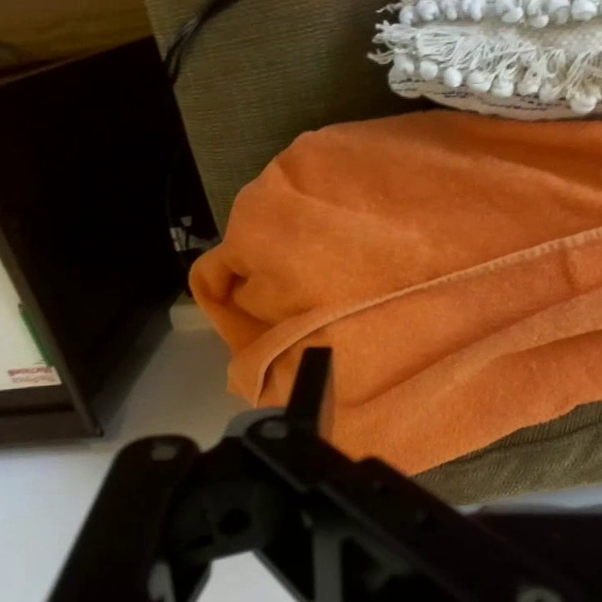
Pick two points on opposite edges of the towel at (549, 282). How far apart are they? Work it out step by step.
Real span ~ 21.6 cm
Edges: (548, 122), (550, 419)
Apparent span = sqrt((550 - 548)**2 + (419 - 122)**2) = 297 px
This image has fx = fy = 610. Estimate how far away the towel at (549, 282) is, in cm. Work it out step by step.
Depth = focal length * real span / apparent span = 610 * 21.6 / 297 = 44.4 cm
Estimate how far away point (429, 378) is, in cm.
44.2
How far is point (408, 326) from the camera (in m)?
0.447
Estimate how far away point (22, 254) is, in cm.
65.3
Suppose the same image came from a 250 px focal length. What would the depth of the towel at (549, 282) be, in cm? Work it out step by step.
Depth = focal length * real span / apparent span = 250 * 21.6 / 297 = 18.2 cm
